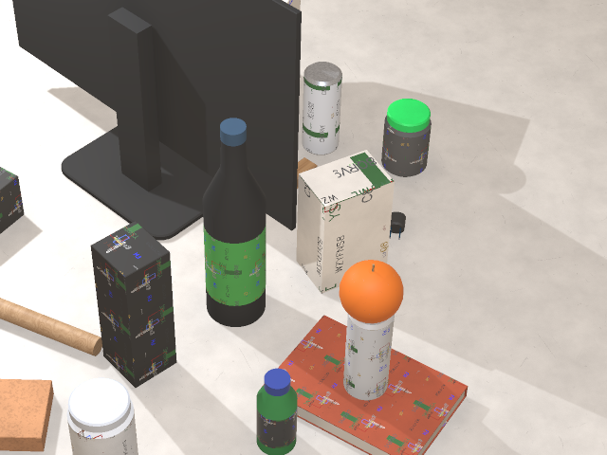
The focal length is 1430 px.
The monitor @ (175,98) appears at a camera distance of 1.84 m.
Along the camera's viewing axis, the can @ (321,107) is 1.97 m out.
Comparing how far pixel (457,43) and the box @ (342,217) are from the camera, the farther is pixel (457,43).
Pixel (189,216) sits 1.93 m from the camera.
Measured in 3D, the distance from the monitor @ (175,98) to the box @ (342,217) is 0.27 m.
